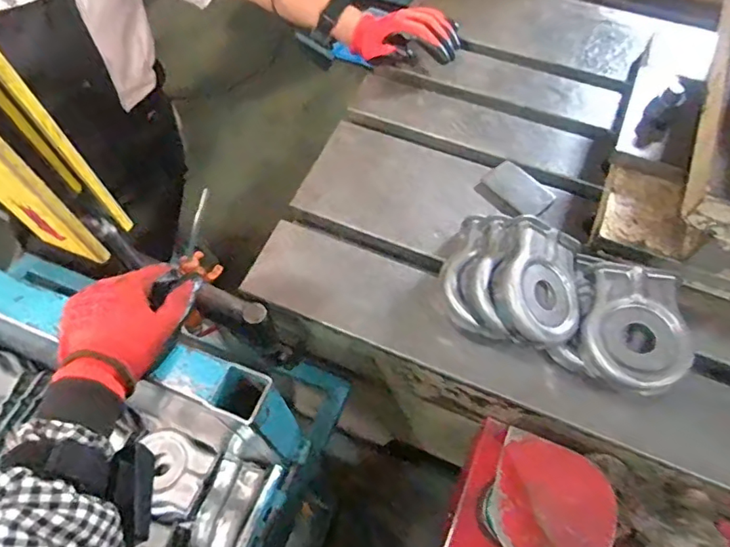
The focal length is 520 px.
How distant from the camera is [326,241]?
24.52 inches

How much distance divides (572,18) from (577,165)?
0.971 ft

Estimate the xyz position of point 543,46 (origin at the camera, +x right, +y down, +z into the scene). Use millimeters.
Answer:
(271, -345, 785)

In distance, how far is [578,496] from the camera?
0.498m

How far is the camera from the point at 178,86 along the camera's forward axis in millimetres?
2224

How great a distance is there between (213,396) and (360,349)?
0.228 meters

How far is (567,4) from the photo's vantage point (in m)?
0.821

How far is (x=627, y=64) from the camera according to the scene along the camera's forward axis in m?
0.762

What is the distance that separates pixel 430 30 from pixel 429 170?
205 mm

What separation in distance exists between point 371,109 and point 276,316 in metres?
0.322

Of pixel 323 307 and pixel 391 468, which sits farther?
pixel 391 468

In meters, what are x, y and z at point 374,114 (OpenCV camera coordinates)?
(0.013, -0.225, 0.729)

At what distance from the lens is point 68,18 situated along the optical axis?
2.264 ft

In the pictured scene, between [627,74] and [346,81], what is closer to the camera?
[627,74]

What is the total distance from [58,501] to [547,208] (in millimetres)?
576

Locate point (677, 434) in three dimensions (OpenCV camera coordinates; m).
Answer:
(0.313, 0.161, 0.518)

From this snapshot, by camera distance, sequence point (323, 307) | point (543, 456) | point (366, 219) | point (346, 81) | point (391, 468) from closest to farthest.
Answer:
point (543, 456), point (323, 307), point (366, 219), point (391, 468), point (346, 81)

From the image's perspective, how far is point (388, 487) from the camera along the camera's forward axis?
1283mm

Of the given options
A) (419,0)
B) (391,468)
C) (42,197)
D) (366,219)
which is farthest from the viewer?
(391,468)

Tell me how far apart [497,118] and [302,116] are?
157.0 cm

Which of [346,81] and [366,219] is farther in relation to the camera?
[346,81]

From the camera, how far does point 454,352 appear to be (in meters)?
0.572

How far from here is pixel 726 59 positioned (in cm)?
56.8
